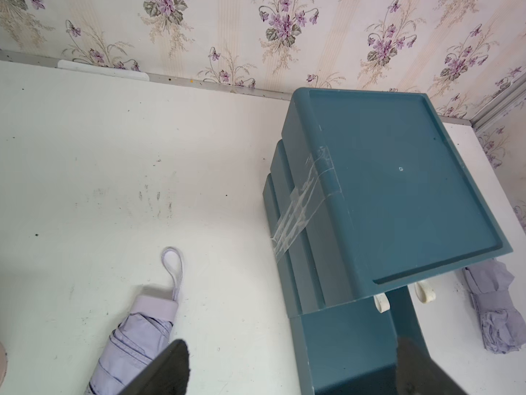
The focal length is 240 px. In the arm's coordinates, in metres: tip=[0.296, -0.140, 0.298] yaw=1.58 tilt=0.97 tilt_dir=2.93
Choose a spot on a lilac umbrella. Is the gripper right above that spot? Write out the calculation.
Lilac umbrella: at (138, 340)
Spot straight below the gripper: (236, 346)
Gap right in the image ≈ -0.120 m
Gap up in the image ≈ 0.007 m
Image right, in the arm's axes = (cos(yaw), sin(yaw)) = (cos(1.58), sin(1.58)) = (-0.009, 1.000)
Image up, in the arm's axes = (-sin(yaw), cos(yaw)) = (-1.000, -0.009)
Move = gap right × image right + gap up × image up = -0.120 × (-0.009, 1.000) + 0.007 × (-1.000, -0.009) = (-0.006, -0.120) m
New position = tip + move = (0.296, -0.140) + (-0.006, -0.120) = (0.290, -0.260) m
Distance to move = √((-0.006)² + (-0.120)²) = 0.120 m
Lined up (within 0.02 m)? 0.120 ≥ 0.02, so no
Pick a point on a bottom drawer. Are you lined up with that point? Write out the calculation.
Bottom drawer: at (343, 337)
Spot straight below the gripper: (236, 346)
Gap right in the image ≈ 0.167 m
Gap up in the image ≈ 0.009 m
Image right, in the arm's axes = (cos(yaw), sin(yaw)) = (cos(1.58), sin(1.58)) = (-0.009, 1.000)
Image up, in the arm's axes = (-sin(yaw), cos(yaw)) = (-1.000, -0.009)
Move = gap right × image right + gap up × image up = 0.167 × (-0.009, 1.000) + 0.009 × (-1.000, -0.009) = (-0.011, 0.167) m
New position = tip + move = (0.296, -0.140) + (-0.011, 0.167) = (0.285, 0.027) m
Distance to move = √((-0.011)² + 0.167²) = 0.167 m
Lined up (within 0.02 m)? 0.167 ≥ 0.02, so no
